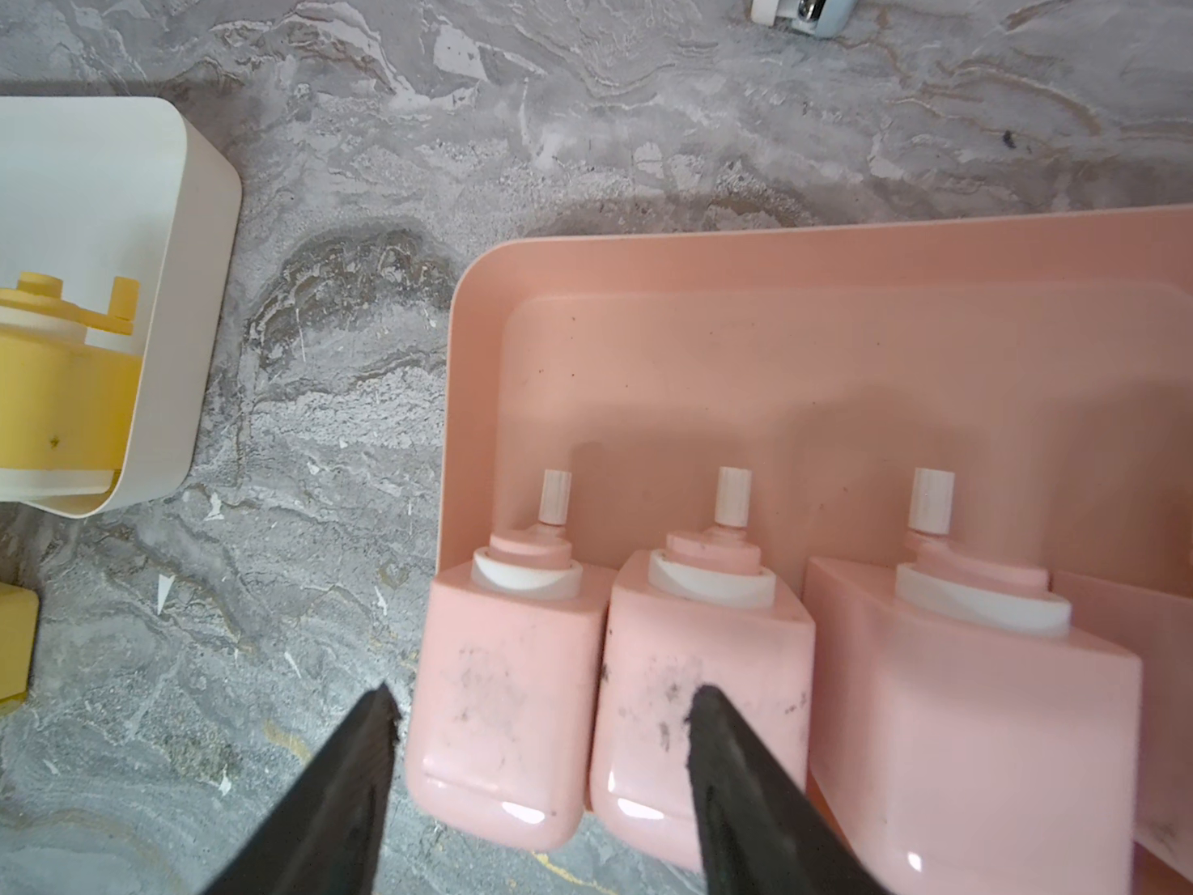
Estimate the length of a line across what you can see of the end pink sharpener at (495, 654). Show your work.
Real size ≈ 5.1 cm
Edge pixels: (422, 645), (598, 667)
Size in the image = √((598 - 422)² + (667 - 645)²) = 177 px
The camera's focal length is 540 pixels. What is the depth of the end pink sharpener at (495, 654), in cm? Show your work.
Distance from the camera = focal length · real size / size in the image = 540 · 5.1 / 177 = 15.6 cm
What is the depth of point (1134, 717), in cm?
11.9
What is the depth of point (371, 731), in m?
0.083
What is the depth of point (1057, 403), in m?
0.191
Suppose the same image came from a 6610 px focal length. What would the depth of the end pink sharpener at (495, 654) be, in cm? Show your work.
Distance from the camera = focal length · real size / size in the image = 6610 · 5.1 / 177 = 190.5 cm
